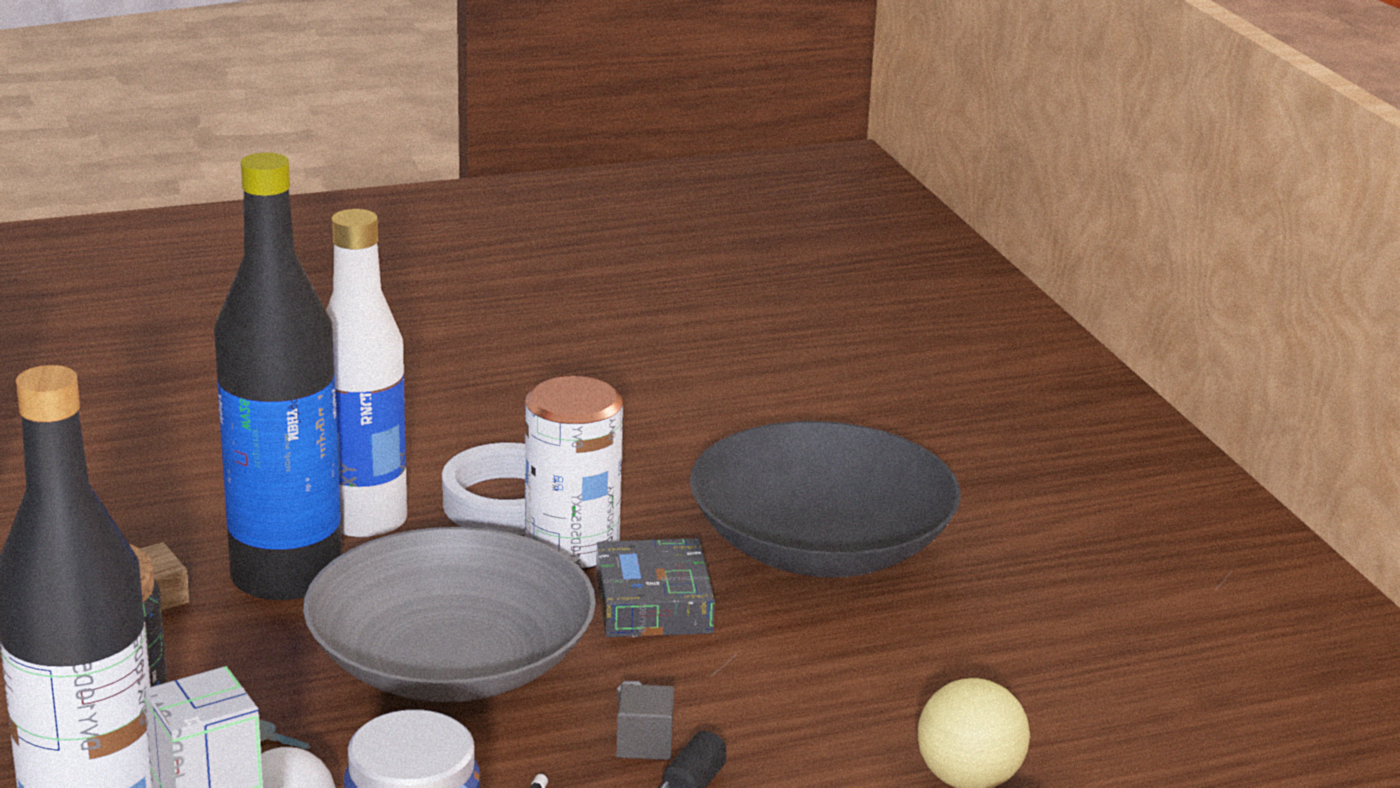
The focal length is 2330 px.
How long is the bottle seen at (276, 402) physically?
0.31 m.
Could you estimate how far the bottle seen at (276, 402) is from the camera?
1.50 m.
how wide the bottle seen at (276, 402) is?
0.07 m.
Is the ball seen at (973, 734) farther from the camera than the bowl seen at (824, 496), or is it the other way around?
The bowl.
